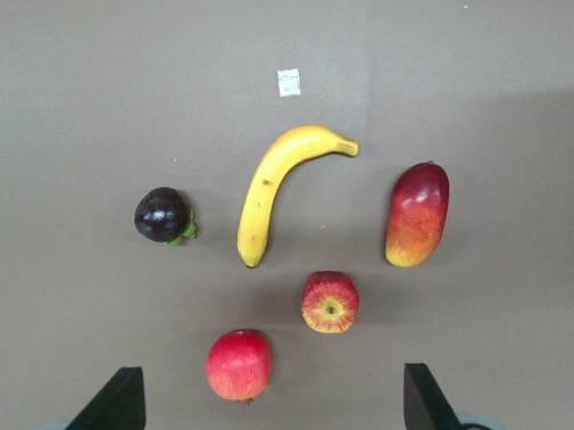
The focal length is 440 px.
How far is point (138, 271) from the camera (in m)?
0.548
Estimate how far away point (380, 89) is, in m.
0.508
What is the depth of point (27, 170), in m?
0.532
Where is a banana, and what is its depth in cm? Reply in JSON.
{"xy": [302, 143], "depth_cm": 48.9}
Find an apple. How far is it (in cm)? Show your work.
Location: (330, 299)
Opposite edges: (301, 302), (358, 302)
Size in pixels = 358 − 301 = 57 px
Real size ≈ 6.3 cm
Depth = focal length × real size / size in pixels = 440 × 6.3 / 57 = 48.6 cm
